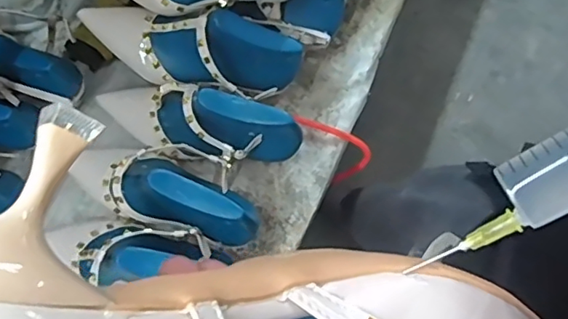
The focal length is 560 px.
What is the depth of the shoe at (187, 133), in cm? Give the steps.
Edge pixels: (102, 94), (288, 159)
Physical span across the line of sight: about 23.0 cm
Span in the image = sqrt((288 - 102)^2 + (159 - 94)^2) = 197 px
Distance from the camera = focal length * physical span / span in the image = 560 * 23.0 / 197 = 65.4 cm
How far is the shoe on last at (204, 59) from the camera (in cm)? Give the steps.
Edge pixels: (81, 22), (303, 57)
Physical span across the line of sight: about 26.1 cm
Span in the image = sqrt((303 - 81)^2 + (57 - 22)^2) = 225 px
Distance from the camera = focal length * physical span / span in the image = 560 * 26.1 / 225 = 65.0 cm
